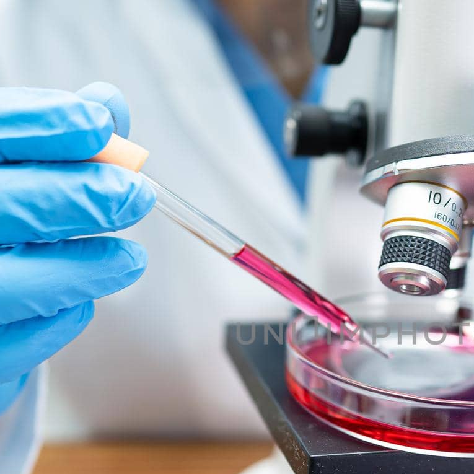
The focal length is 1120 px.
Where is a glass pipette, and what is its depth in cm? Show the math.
Location: (234, 247)
Edges: (103, 149), (389, 357)
Size in pixels = √((389 - 103)² + (357 - 149)²) = 354 px
Physical size ≈ 10.3 cm
Depth = focal length · physical size / size in pixels = 1120 · 10.3 / 354 = 32.6 cm
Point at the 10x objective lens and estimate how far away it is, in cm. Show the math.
Location: (419, 237)
Edges: (409, 294), (430, 183)
Size in pixels = √((430 - 409)² + (294 - 183)²) = 113 px
Physical size ≈ 2.9 cm
Depth = focal length · physical size / size in pixels = 1120 · 2.9 / 113 = 28.7 cm
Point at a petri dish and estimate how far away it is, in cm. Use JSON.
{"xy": [449, 375], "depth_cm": 34.4}
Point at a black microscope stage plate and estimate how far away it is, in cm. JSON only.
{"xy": [401, 468], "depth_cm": 29.3}
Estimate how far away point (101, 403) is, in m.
0.52
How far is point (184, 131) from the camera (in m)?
0.51
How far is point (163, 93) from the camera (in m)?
0.51
